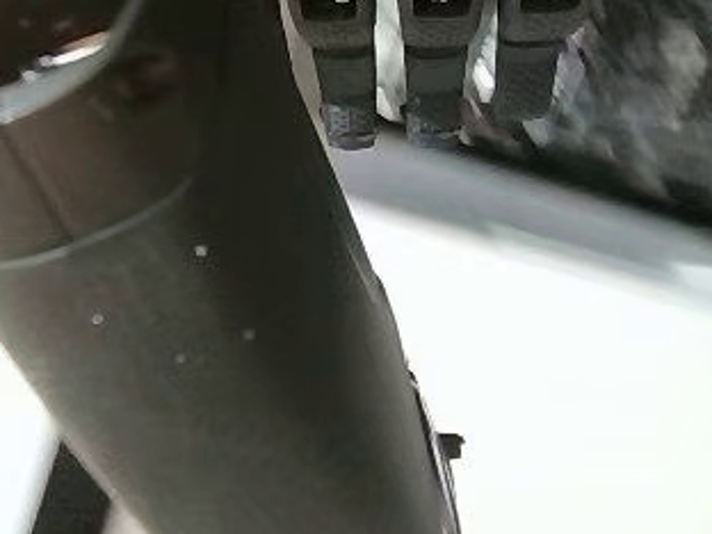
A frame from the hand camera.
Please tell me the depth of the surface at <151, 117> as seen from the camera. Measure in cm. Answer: Approx. 5.1 cm.
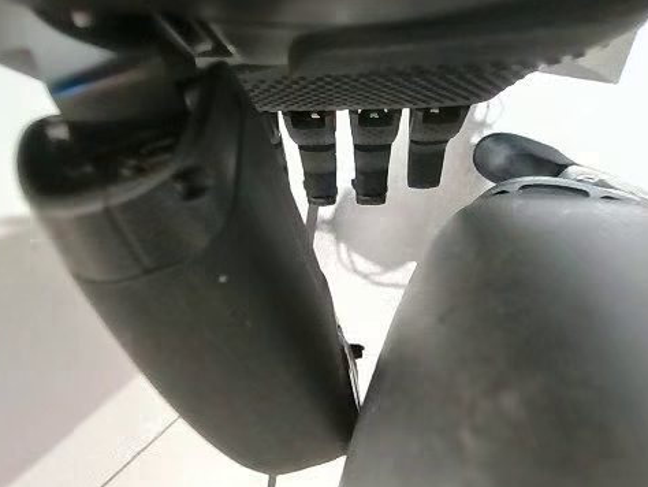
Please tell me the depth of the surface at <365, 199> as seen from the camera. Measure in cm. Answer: Approx. 19.7 cm.
